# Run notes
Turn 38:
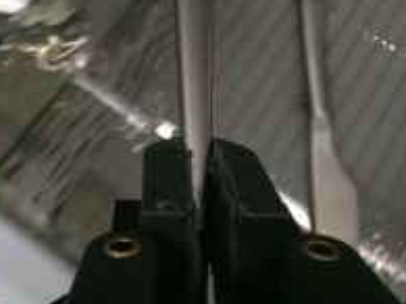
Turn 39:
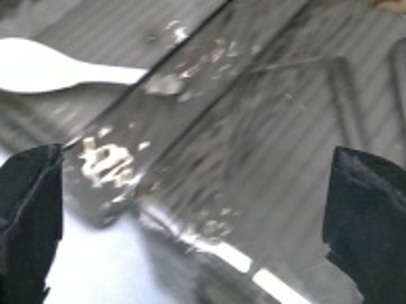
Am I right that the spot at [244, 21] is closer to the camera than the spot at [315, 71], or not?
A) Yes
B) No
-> A
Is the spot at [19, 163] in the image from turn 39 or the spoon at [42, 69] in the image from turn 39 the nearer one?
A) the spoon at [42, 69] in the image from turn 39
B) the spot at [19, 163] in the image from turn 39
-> B
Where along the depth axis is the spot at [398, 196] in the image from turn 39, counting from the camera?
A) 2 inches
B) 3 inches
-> B
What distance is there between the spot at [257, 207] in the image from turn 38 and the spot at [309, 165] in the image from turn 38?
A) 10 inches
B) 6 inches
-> B
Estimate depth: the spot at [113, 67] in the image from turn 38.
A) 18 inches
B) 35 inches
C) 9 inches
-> C
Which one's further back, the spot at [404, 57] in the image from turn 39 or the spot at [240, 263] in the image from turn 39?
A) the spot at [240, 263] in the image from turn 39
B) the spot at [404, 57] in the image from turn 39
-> B
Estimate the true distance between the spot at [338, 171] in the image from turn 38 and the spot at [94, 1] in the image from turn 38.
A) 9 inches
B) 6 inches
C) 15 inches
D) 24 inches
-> B
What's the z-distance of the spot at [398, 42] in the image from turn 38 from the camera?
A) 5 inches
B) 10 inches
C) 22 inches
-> B
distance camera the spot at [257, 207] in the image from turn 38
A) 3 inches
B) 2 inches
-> A
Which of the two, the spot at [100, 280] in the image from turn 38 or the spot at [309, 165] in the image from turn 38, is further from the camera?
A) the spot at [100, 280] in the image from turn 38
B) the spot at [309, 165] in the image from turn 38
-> B
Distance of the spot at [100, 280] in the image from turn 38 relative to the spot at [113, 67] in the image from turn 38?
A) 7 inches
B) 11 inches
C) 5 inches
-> A
